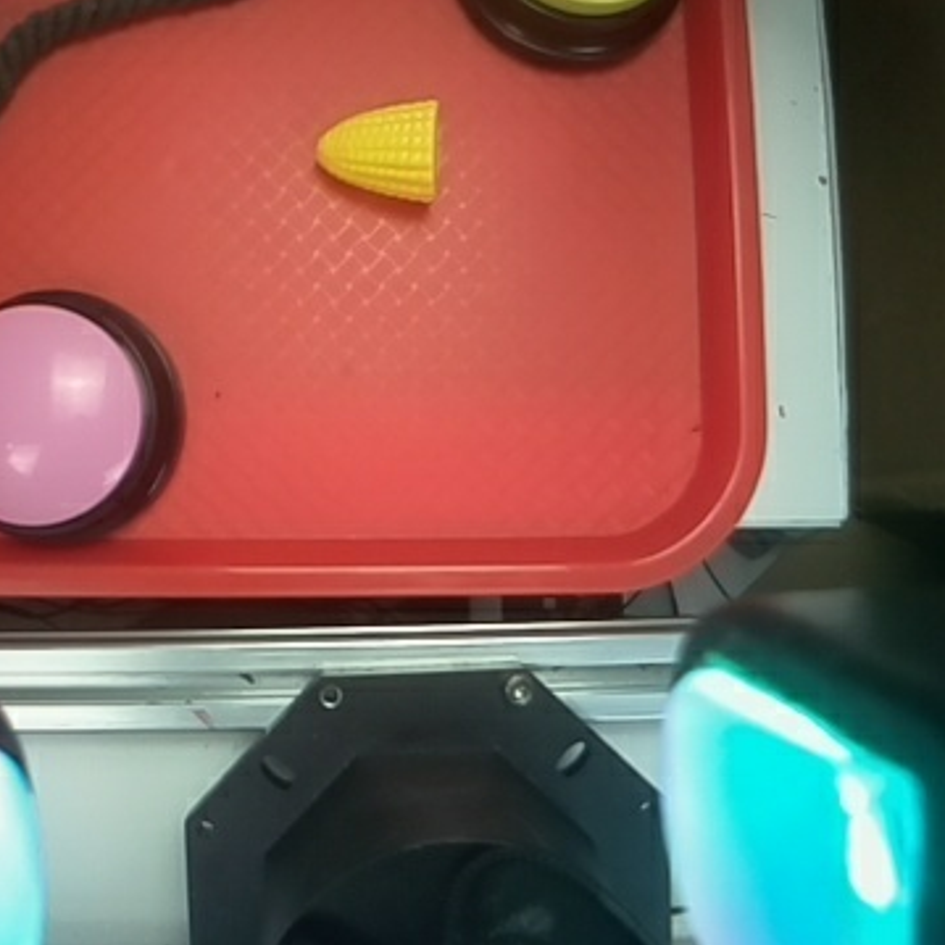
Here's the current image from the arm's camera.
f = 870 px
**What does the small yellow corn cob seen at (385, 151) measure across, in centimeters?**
About 2.8 centimeters.

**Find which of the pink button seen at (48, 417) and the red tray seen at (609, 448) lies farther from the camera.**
The red tray.

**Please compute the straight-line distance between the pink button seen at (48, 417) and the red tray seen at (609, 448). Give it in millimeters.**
About 190 millimeters.

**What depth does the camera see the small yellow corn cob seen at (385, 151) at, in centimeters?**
About 28.8 centimeters.

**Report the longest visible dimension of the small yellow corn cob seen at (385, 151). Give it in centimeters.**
About 4.3 centimeters.

